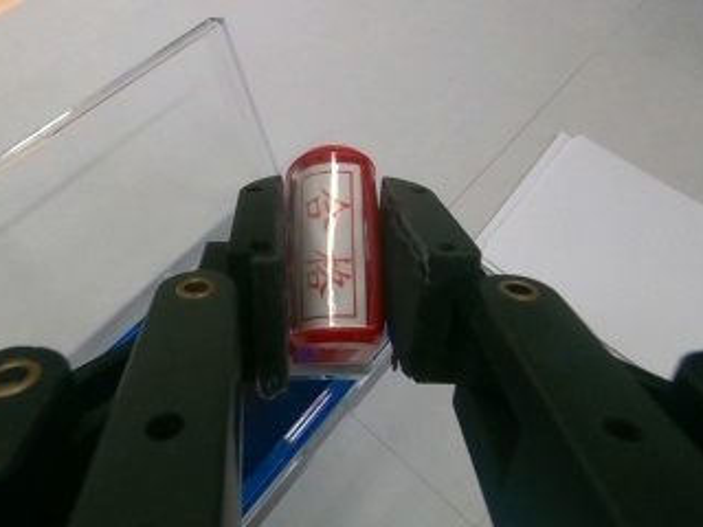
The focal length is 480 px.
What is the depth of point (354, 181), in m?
0.106
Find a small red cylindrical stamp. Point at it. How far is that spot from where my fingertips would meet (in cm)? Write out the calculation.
Where the fingertips would meet: pixel (319, 243), depth ≈ 10.8 cm
Small red cylindrical stamp: pixel (332, 209), depth ≈ 10.4 cm
Forward = object depth − fingertip depth = 10.4 − 10.8 = -0.4 cm
Right of the fingertips ≈ 0.3 cm
Down from the fingertips ≈ -0.7 cm
Distance = √(forward² + right² + down²) = √((-0.4)² + 0.3² + (-0.7)²) = 0.9 cm
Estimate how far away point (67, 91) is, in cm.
27.8
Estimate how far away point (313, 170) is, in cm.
10.7
